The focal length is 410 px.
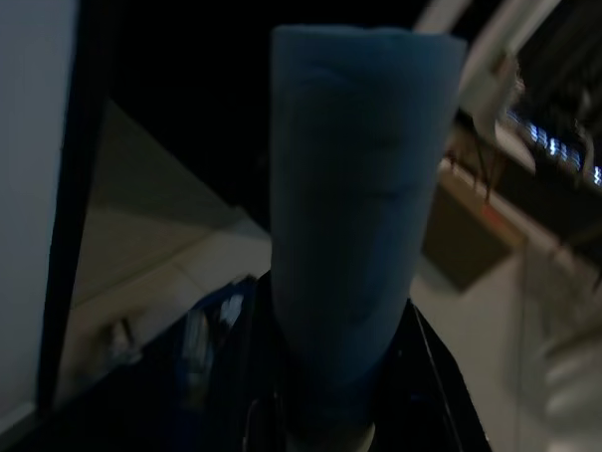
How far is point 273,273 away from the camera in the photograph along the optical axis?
69 millimetres

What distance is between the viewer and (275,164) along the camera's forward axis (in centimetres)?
6.1

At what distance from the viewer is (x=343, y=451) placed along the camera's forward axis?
0.082 meters

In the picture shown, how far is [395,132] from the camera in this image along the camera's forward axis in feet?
0.180

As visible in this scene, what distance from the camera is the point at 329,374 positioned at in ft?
0.225

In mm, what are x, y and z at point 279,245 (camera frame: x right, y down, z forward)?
(-4, 3, 65)

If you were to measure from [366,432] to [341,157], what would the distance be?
0.186 ft

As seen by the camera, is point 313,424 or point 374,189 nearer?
point 374,189

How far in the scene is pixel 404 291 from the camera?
6.7 cm

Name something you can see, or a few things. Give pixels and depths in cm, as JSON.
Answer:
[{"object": "broom handle", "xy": [353, 241], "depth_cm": 5.8}]

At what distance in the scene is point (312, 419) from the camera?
0.076 meters

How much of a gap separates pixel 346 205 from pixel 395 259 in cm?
1.2

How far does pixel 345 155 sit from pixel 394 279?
0.021m

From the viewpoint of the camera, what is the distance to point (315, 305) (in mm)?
63

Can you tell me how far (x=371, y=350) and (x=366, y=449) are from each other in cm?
3.0

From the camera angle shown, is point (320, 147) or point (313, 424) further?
point (313, 424)

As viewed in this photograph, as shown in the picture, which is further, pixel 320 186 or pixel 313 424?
pixel 313 424

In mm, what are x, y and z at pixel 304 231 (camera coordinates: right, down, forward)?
(1, 1, 60)
